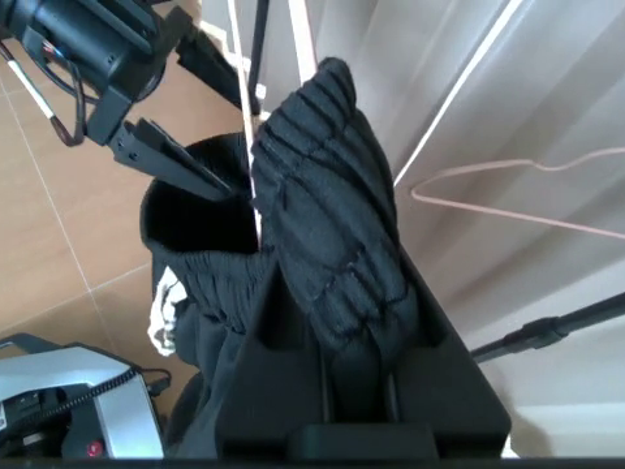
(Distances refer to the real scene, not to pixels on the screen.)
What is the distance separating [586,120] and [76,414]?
1084 millimetres

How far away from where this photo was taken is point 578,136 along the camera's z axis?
2.088 feet

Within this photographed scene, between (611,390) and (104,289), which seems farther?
(104,289)

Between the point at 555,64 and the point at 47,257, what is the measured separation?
1350 mm

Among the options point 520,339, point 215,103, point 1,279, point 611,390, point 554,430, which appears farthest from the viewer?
point 215,103

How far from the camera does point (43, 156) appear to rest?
4.507 ft

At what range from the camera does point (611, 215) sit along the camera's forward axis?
670 mm

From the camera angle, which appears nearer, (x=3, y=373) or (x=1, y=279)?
(x=3, y=373)

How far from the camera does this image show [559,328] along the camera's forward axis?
48.2 centimetres

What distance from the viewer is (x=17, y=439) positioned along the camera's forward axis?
2.844 feet

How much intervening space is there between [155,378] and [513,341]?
30.47 inches

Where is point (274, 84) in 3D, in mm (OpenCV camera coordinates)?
(-133, -525, 1468)

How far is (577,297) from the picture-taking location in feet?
2.474

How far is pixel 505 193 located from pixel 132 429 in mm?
895

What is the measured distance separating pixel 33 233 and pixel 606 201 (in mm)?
1446

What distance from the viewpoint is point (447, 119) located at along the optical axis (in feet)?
2.775

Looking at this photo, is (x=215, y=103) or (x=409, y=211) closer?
(x=409, y=211)

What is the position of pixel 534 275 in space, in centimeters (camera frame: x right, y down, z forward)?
(44.4, 8.2, 84.7)

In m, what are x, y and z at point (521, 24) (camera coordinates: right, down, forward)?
(0.318, -0.320, 0.642)

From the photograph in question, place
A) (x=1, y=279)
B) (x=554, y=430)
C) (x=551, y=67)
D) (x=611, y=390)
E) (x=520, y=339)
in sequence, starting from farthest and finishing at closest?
(x=1, y=279) > (x=554, y=430) > (x=611, y=390) > (x=551, y=67) > (x=520, y=339)

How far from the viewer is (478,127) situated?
31.91 inches

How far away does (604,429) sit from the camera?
857mm

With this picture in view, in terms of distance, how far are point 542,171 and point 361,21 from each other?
52.4 cm
